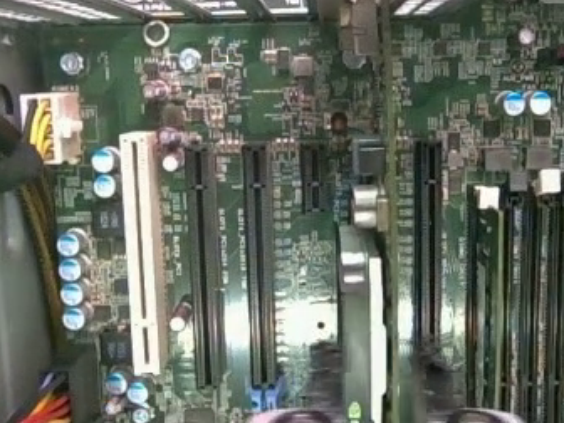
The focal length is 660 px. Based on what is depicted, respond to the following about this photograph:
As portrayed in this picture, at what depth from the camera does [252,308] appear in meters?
0.25

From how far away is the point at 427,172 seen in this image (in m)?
0.23

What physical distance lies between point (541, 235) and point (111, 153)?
0.16m

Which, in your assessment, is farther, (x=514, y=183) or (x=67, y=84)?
(x=67, y=84)

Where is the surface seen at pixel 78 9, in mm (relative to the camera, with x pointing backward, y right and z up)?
(-195, -59, 59)

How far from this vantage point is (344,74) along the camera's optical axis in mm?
233

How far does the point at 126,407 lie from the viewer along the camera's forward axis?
0.26m

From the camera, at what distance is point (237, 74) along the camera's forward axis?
0.24 meters

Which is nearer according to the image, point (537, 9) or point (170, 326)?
point (537, 9)

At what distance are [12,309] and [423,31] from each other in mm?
171

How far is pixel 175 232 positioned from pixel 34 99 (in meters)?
0.07

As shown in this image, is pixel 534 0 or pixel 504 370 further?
pixel 504 370

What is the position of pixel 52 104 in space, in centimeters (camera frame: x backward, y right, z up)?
(-21.9, -7.4, 3.5)

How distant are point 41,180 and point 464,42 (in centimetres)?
15.6

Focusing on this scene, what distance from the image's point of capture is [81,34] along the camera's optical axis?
23.6 centimetres

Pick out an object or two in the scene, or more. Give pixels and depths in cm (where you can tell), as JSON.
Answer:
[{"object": "motherboard", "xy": [297, 91], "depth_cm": 23.5}, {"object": "gpu", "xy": [363, 393]}]

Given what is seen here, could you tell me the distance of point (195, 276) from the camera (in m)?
0.25

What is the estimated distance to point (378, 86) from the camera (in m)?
0.23
